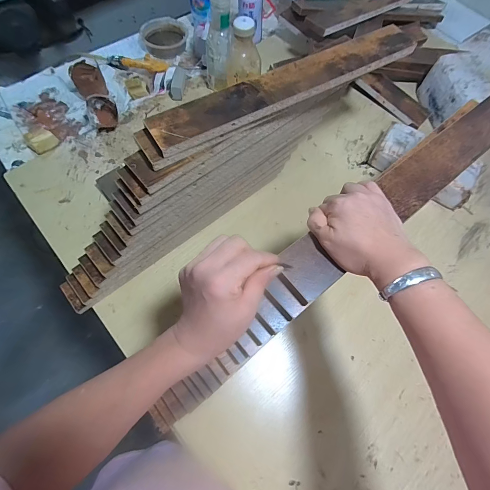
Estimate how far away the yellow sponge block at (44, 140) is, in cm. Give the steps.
Opposite edges: (28, 147), (55, 135)
Real size ≈ 6.4 cm
Apparent size = √((55 - 28)² + (147 - 135)²) = 30 px
Focal length ≈ 290 px
Distance = focal length × real size / apparent size = 290 × 6.4 / 30 = 61.9 cm
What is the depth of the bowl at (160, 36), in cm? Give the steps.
Opposite edges: (139, 37), (187, 37)
Real size ≈ 13.4 cm
Apparent size = 187 - 139 = 48 px
Distance = focal length × real size / apparent size = 290 × 13.4 / 48 = 81.0 cm
